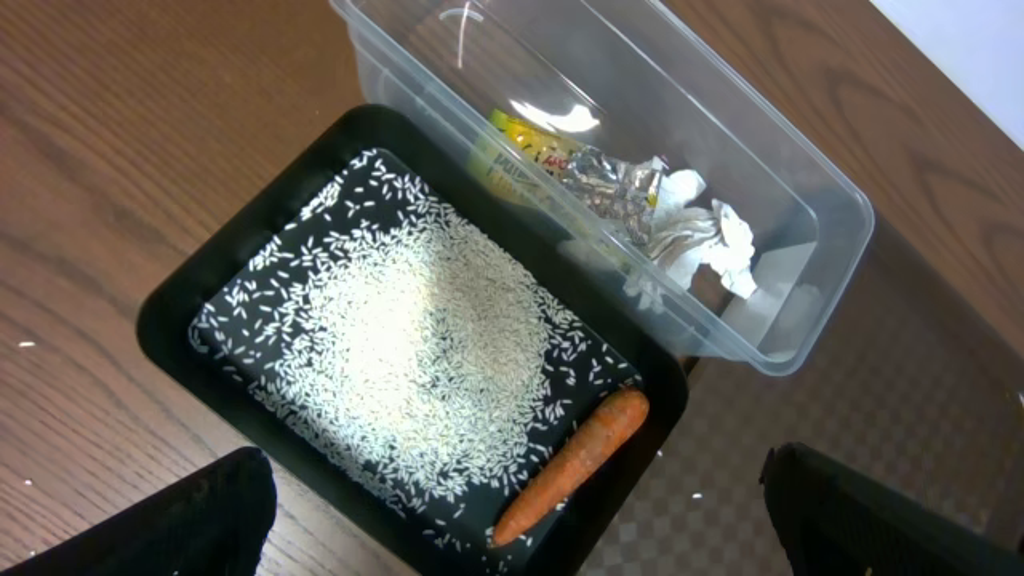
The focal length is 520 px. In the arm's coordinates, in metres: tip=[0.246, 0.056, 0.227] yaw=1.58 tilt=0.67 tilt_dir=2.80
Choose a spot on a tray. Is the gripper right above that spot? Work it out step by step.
Tray: pixel (176, 312)
Spot straight below the gripper: (410, 405)
Gap right in the picture ≈ -0.131 m
Gap up in the picture ≈ 0.050 m
Picture right, in the arm's axes = (cos(yaw), sin(yaw)) = (cos(1.58), sin(1.58)) = (-0.009, 1.000)
Picture up, in the arm's axes = (-sin(yaw), cos(yaw)) = (-1.000, -0.009)
Move = gap right * picture right + gap up * picture up = -0.131 * (-0.009, 1.000) + 0.050 * (-1.000, -0.009) = (-0.049, -0.131) m
Target = tip + move = (0.246, 0.056) + (-0.049, -0.131) = (0.197, -0.075) m
Distance to move = sqrt((-0.049)^2 + (-0.131)^2) = 0.140 m
Lined up (within 0.02 m)? 0.140 >= 0.02, so no
